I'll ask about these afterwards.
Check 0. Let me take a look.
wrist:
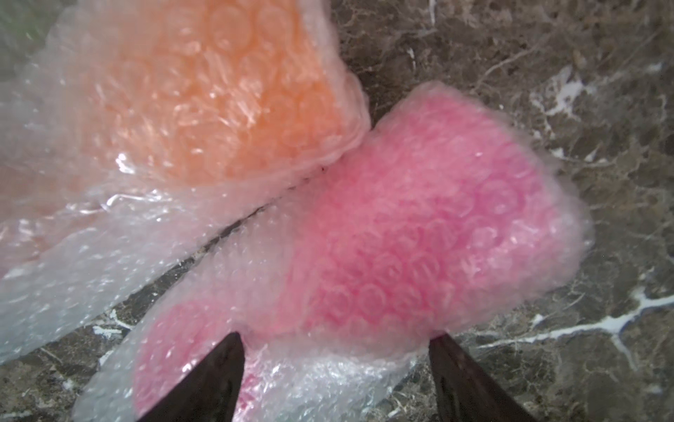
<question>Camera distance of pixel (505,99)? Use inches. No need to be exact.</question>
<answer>6</answer>
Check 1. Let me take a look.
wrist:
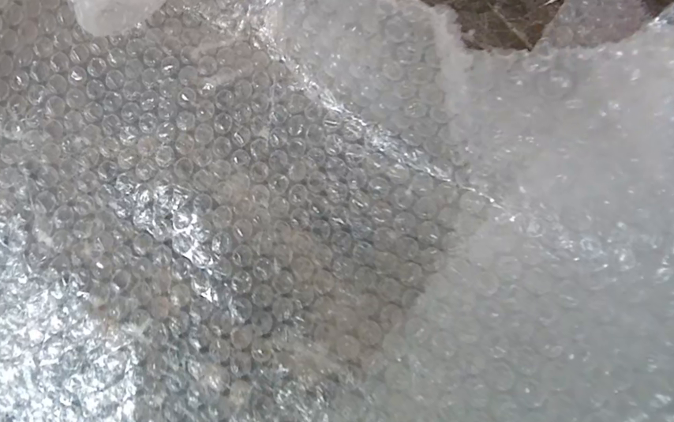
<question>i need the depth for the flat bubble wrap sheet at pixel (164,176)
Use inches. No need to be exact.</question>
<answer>9</answer>
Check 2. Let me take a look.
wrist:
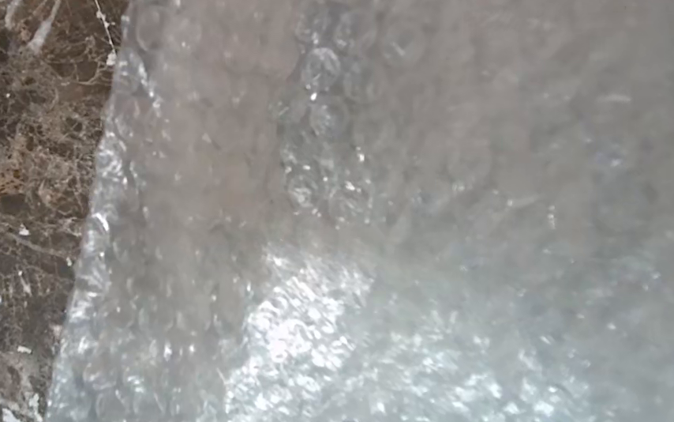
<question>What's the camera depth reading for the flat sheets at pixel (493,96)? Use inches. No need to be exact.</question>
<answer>6</answer>
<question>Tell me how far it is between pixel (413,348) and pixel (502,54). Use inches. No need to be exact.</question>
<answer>3</answer>
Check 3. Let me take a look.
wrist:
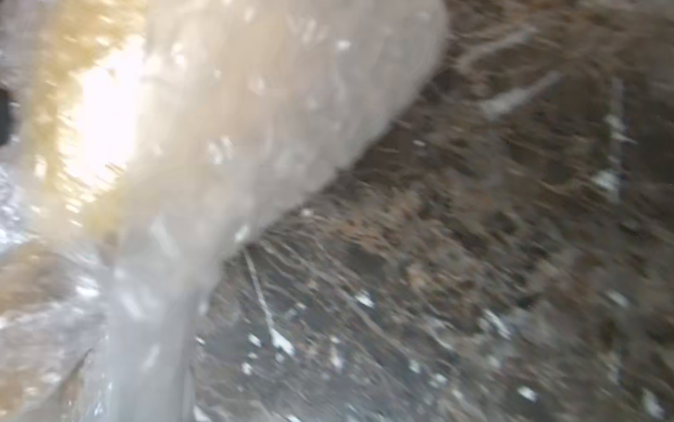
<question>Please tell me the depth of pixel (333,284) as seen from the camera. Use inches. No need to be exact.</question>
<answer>8</answer>
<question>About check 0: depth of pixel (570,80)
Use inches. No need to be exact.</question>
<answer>6</answer>
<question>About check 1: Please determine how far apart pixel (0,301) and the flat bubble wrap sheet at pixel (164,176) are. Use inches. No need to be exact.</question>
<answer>3</answer>
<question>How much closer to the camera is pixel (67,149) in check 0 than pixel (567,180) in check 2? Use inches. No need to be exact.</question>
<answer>4</answer>
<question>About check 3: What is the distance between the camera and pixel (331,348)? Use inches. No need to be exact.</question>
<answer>8</answer>
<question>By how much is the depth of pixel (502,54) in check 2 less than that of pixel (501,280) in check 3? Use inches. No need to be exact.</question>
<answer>1</answer>
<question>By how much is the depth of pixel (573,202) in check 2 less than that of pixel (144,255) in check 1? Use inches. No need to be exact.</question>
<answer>2</answer>
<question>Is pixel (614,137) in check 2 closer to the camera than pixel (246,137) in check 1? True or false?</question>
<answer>true</answer>
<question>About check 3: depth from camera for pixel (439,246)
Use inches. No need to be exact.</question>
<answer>8</answer>
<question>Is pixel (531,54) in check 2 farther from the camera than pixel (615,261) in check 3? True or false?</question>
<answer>false</answer>
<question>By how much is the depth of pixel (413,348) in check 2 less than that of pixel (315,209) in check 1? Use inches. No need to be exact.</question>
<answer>3</answer>
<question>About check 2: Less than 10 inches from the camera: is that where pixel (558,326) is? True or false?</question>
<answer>true</answer>
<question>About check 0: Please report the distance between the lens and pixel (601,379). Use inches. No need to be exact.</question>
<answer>7</answer>
